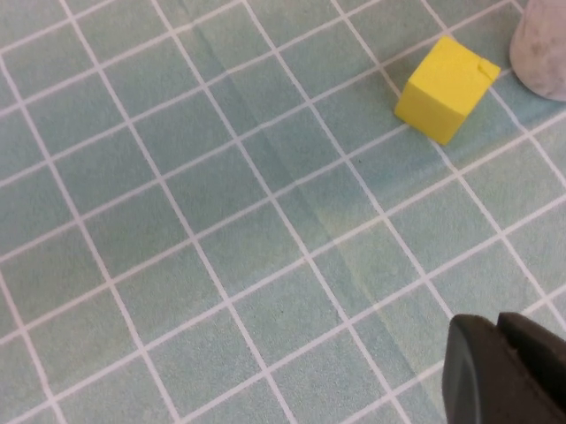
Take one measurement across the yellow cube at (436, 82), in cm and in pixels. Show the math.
Actual size ≈ 3.5 cm
Edge pixels: (416, 68), (472, 109)
Apparent size = sqrt((472 - 416)^2 + (109 - 68)^2) = 69 px
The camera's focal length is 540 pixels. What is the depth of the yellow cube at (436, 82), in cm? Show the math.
Distance = focal length * actual size / apparent size = 540 * 3.5 / 69 = 27.4 cm
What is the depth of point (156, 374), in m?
0.267
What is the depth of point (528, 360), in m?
0.095
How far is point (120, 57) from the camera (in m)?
0.323
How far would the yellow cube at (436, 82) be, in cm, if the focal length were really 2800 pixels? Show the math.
Distance = focal length * actual size / apparent size = 2800 * 3.5 / 69 = 142.0 cm
